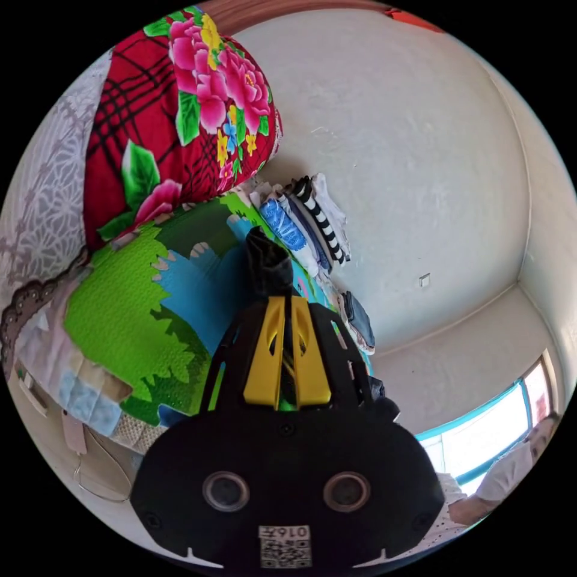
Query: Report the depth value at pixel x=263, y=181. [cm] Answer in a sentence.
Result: From where the picture was taken, pixel x=263, y=181 is about 95.2 cm away.
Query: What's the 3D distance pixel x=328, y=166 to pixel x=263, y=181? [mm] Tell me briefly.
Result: Straight-line distance, pixel x=328, y=166 to pixel x=263, y=181: 430 mm.
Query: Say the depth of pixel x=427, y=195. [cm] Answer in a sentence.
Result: Pixel x=427, y=195 is at a depth of 88.9 cm.
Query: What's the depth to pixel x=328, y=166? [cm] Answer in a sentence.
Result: Looking through the camera, pixel x=328, y=166 is about 88.4 cm away.
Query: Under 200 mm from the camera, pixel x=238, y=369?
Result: yes
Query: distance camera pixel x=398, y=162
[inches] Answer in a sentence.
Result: The estimated depth of pixel x=398, y=162 from the camera is 30.9 in.
